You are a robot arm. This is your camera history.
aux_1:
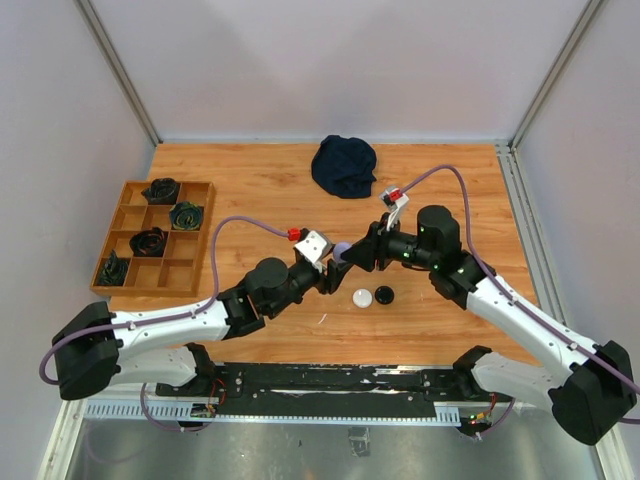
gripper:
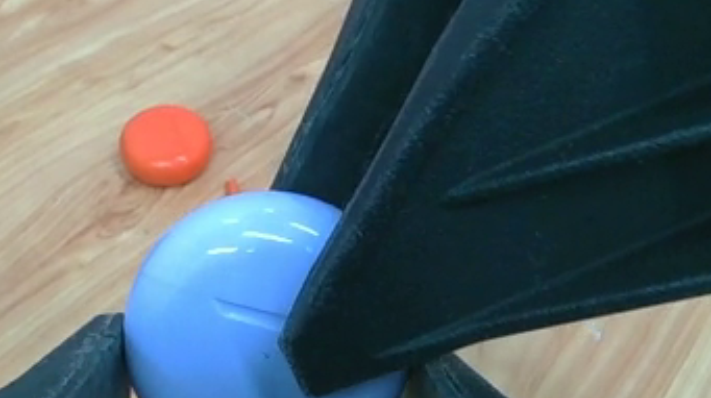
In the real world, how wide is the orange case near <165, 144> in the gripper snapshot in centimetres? Approximately 4.8cm.
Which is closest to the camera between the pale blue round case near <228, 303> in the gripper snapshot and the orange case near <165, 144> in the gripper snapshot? The pale blue round case.
